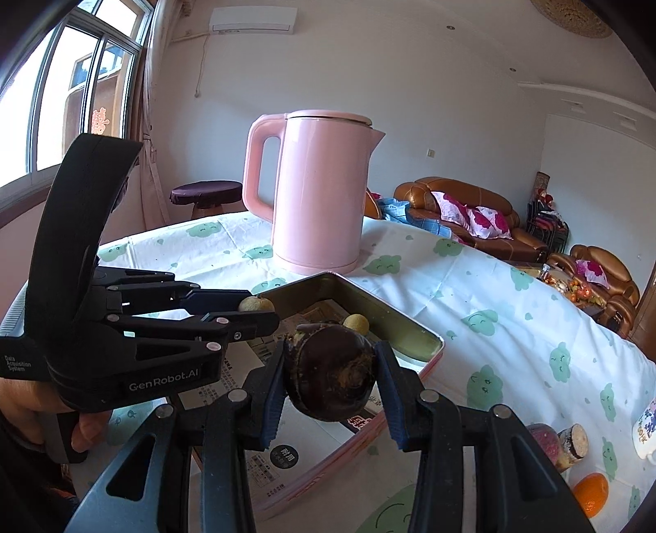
[request] How far does the spot at pixel x=156, y=210 lie from the point of view of this shot?
[reply] 5.8 ft.
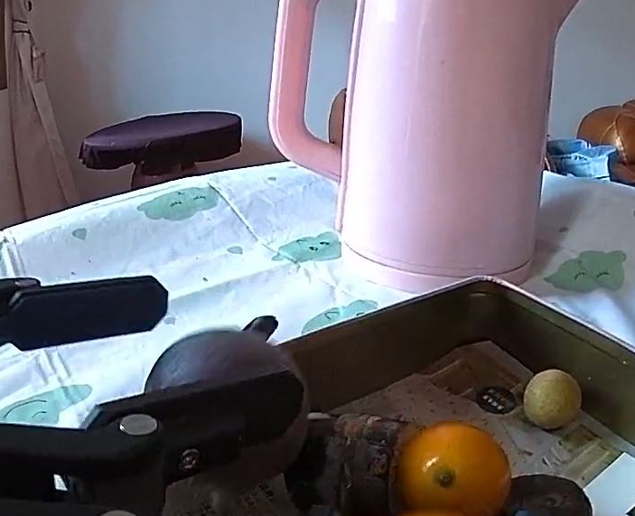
[request] How far does the spot at pixel x=229, y=423 lie from the point of view of this shot?
[reply] 0.4 ft.
